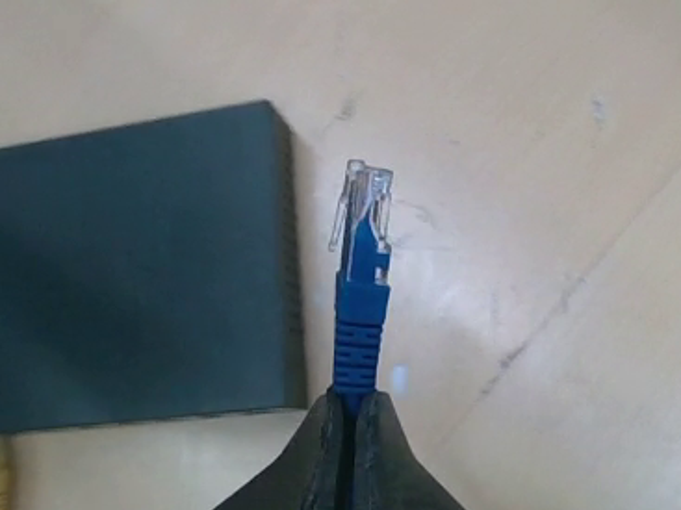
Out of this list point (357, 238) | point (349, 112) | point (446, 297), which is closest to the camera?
point (357, 238)

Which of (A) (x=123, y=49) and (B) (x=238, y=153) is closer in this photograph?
(B) (x=238, y=153)

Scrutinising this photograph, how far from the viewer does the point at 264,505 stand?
8.7cm

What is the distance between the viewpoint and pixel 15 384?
241 mm

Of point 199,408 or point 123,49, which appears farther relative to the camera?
point 123,49

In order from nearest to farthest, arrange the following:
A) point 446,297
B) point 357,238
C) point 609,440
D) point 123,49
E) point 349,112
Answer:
point 357,238 → point 609,440 → point 446,297 → point 349,112 → point 123,49

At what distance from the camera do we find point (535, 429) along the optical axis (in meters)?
0.217

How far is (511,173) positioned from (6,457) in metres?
0.200

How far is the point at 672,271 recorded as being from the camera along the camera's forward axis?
21.7cm

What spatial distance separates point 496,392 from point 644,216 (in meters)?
0.071

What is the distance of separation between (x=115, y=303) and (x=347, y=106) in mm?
102

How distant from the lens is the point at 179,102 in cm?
27.6

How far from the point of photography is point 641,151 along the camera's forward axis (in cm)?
22.8

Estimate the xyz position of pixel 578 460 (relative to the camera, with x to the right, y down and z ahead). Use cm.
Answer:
(7.1, 6.2, 21.1)

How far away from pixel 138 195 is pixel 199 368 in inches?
2.39

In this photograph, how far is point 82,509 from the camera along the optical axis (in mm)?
248

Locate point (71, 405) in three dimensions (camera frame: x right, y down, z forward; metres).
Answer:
(-0.085, 0.048, 0.235)

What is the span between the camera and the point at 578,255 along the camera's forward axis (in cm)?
22.6

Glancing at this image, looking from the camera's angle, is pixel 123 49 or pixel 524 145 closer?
pixel 524 145

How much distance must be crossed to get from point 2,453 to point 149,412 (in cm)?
7.0

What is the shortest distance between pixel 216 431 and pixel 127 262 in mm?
62

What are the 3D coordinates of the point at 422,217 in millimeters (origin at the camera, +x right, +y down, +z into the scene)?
(27, -12, 242)

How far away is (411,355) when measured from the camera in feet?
0.761
